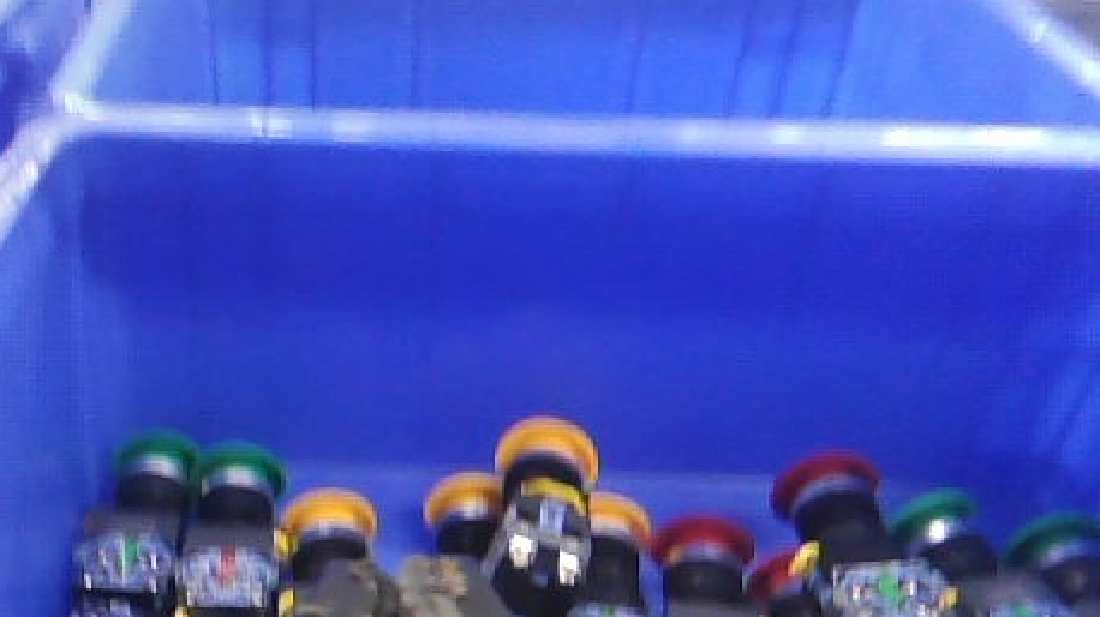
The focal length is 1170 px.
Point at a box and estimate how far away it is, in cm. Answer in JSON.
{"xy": [788, 25], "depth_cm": 70.3}
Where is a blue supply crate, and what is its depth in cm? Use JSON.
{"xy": [356, 296], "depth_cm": 45.6}
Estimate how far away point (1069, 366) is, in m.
0.473
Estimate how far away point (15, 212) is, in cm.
36.8
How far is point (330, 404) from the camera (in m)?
0.488
